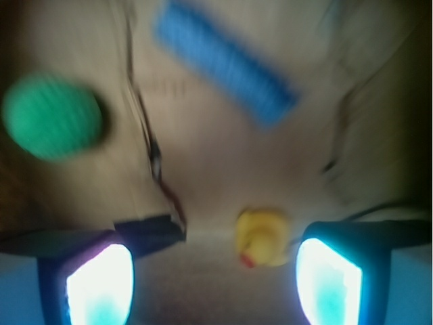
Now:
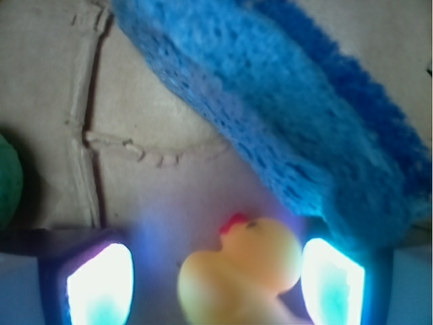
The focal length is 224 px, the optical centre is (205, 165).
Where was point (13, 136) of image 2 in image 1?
[87, 86]
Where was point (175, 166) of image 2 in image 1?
[184, 92]
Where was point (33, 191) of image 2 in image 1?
[106, 117]
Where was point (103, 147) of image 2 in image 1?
[143, 87]
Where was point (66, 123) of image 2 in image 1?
[120, 75]
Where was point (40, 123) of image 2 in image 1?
[104, 77]
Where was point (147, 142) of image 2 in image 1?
[167, 81]
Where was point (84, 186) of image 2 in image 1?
[137, 109]
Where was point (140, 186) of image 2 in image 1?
[167, 105]
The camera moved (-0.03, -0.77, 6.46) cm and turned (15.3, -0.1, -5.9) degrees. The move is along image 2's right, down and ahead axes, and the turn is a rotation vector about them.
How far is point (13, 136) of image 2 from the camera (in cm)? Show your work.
Same point in image 1: (87, 86)
Lens distortion: too large to triangulate
Estimated depth ~ 7.0 cm
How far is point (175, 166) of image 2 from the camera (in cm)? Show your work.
Same point in image 1: (184, 92)
Lens distortion: small
Corrected for the turn = (184, 92) rotated by (-15.3, 0.1, 5.9) degrees = (190, 153)
Shift in x = 190 - 175 = 15 px
Pixels from centre = 190 - 205 = -15 px
Depth = (focal length * move right - pixels from centre * move ahead) / shift = (224 * (-0.03) - (-15) * 6.46) / 15 = (-6.72 - (-96.9)) / 15 = 90.18 / 15 = 6.0 cm
